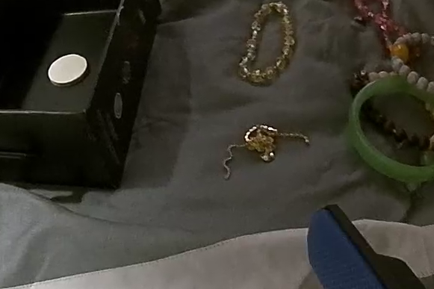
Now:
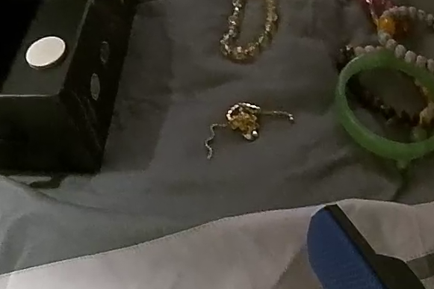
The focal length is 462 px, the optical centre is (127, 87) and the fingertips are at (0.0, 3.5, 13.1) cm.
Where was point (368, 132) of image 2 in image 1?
[379, 155]
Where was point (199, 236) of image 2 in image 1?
[215, 252]
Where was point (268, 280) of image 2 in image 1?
out of view
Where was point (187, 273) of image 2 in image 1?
[200, 286]
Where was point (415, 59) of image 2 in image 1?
[427, 85]
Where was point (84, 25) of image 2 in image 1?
[109, 46]
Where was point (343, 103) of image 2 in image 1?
[356, 126]
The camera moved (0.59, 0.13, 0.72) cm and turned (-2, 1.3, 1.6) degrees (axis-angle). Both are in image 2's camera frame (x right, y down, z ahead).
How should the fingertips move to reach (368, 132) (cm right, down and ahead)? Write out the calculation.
In image 1: (379, 155)
Lens distortion: too large to triangulate
Depth by eye ≈ 22.0 cm
Right of the camera ≈ 12.7 cm
Down from the camera ≈ 2.4 cm
Offset = (right, down, depth) − fingertips = (12.7, 2.4, 22.0) − (0.0, 3.5, 13.1) = (12.7, -1.1, 8.9) cm
Between the fingers? no
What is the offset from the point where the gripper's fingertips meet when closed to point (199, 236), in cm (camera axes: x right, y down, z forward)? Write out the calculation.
In image 1: (215, 252)
Lens distortion: too large to triangulate
Depth by eye ≈ 18.4 cm
Right of the camera ≈ 3.0 cm
Down from the camera ≈ 6.2 cm
Offset = (right, down, depth) − fingertips = (3.0, 6.2, 18.4) − (0.0, 3.5, 13.1) = (3.0, 2.7, 5.3) cm
Between the fingers? no
